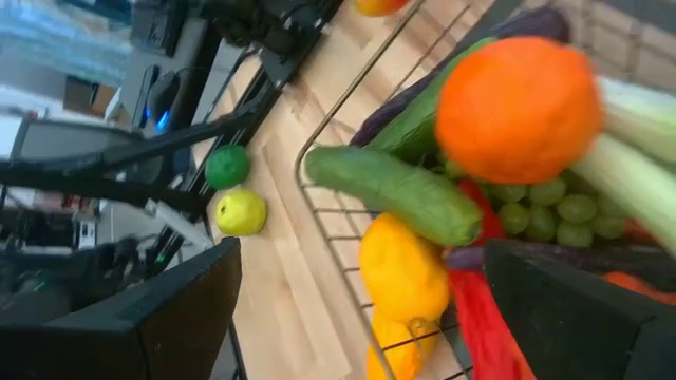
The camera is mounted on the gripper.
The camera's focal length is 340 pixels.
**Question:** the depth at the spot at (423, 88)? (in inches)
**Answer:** 9.7 in

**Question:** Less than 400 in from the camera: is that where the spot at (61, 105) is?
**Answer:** Yep

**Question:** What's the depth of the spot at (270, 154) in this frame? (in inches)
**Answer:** 22.0 in

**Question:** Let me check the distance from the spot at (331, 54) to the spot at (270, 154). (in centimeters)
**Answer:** 18.2 cm

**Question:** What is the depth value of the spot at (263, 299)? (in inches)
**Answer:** 19.9 in

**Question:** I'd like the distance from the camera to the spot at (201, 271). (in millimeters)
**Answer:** 79 mm

